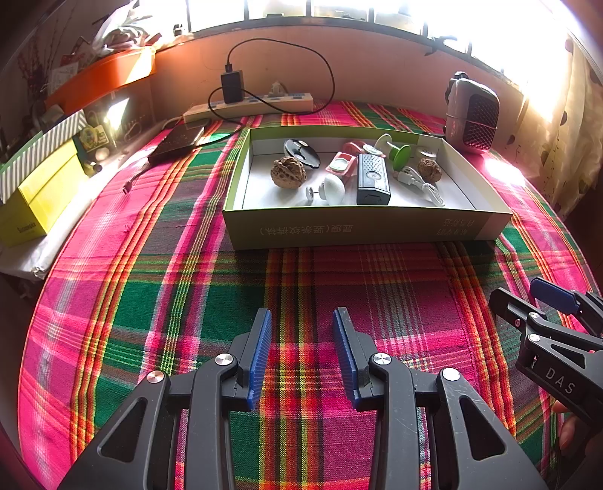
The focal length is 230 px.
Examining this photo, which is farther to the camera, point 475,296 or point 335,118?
point 335,118

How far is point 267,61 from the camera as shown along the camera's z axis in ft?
1.259

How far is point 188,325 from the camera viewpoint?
0.409 feet

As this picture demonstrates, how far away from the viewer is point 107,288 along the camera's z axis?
0.454ft

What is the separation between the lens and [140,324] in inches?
4.83

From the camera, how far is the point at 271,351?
117 mm

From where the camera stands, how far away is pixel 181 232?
17.5cm

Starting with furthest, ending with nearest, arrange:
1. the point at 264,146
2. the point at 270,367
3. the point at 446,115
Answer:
1. the point at 446,115
2. the point at 264,146
3. the point at 270,367

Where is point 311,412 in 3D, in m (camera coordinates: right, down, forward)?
(0.005, 0.077, 0.096)

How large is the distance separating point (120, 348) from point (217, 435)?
11.9cm

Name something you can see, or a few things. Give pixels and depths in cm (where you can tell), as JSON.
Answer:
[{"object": "shallow green cardboard box", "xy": [361, 228], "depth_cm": 14.9}, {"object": "green spool", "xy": [400, 156], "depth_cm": 21.1}, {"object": "white cable", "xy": [424, 184]}, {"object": "black charger", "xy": [231, 86], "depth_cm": 34.3}, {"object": "white knob", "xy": [331, 188], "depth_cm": 17.1}, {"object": "small grey heater", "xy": [473, 115], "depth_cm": 24.2}]

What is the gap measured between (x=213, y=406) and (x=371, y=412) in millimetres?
81

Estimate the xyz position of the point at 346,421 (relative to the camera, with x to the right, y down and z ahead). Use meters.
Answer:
(0.022, 0.082, 0.092)

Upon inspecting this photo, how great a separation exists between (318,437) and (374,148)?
9.79 inches

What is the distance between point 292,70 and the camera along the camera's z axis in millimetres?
404

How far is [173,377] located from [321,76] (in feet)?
1.910

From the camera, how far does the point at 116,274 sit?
0.483ft

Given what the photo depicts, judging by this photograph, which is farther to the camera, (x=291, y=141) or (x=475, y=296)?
(x=291, y=141)
